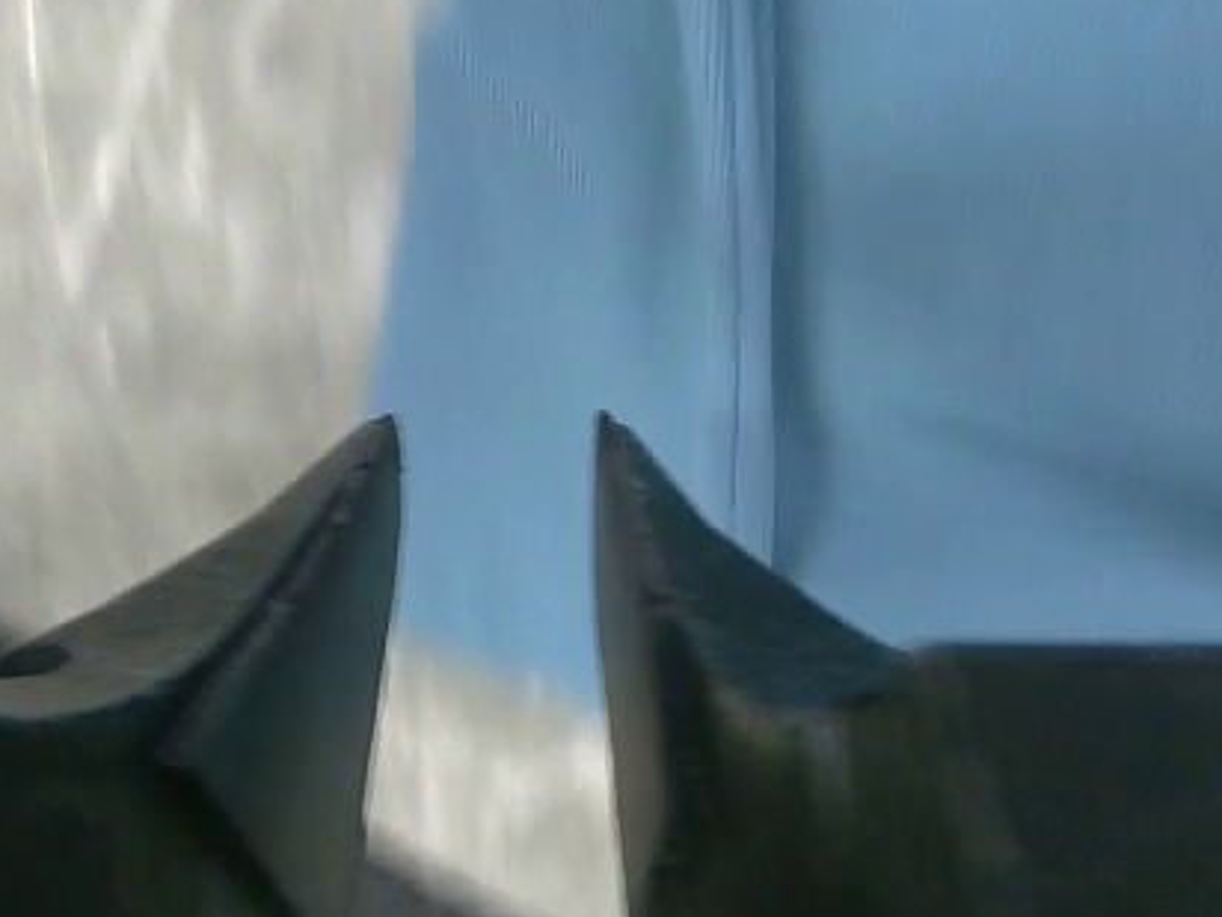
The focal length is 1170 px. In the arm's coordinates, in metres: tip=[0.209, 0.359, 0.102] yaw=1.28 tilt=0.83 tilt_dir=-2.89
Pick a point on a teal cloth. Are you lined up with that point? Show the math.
Teal cloth: pixel (941, 45)
Spot straight below the gripper: (740, 326)
Offset right in the image ≈ 0.035 m
Offset up in the image ≈ 0.052 m
Image right, in the arm's axes = (cos(yaw), sin(yaw)) = (cos(1.28), sin(1.28)) = (0.287, 0.958)
Image up, in the arm's axes = (-sin(yaw), cos(yaw)) = (-0.958, 0.287)
Move = offset right × image right + offset up × image up = 0.035 × (0.287, 0.958) + 0.052 × (-0.958, 0.287) = (-0.040, 0.048) m
Goal = tip + move = (0.209, 0.359) + (-0.040, 0.048) = (0.169, 0.407) m
Length of the move = √((-0.040)² + 0.048²) = 0.062 m
Lined up (within 0.02 m)? 0.062 ≥ 0.02, so no
